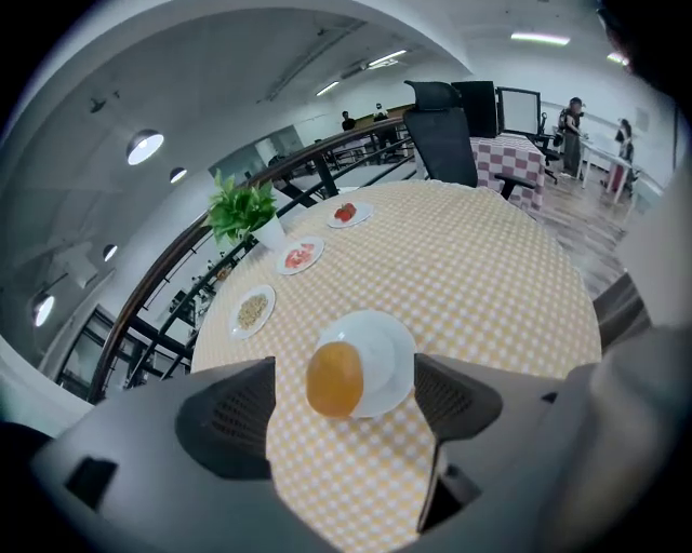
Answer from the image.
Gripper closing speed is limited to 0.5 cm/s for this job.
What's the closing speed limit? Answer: 0.5 cm/s
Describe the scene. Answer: A gripper reaches over a table covered with a yellow and white checkered cloth, with a rounded orange object by a white plate between its jaws. Small plates of food and a leafy plant in a white pot stand along the far left side. Behind them are a railing, a black office chair, monitors and a few people.
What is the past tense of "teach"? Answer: Taught
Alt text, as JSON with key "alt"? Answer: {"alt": "Fisheye view of a gripper above a table with a checkered cloth, plates of food and a potted plant, in an office-like room"}
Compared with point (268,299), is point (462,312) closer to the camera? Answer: yes
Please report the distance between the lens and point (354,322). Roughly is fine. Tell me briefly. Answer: Approximately 0.27 m.
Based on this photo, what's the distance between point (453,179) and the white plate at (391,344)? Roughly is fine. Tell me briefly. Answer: Approximately 0.92 m.
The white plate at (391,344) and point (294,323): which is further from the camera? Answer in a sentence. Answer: It would be point (294,323).
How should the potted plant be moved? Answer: Hold the pot, keep it upright
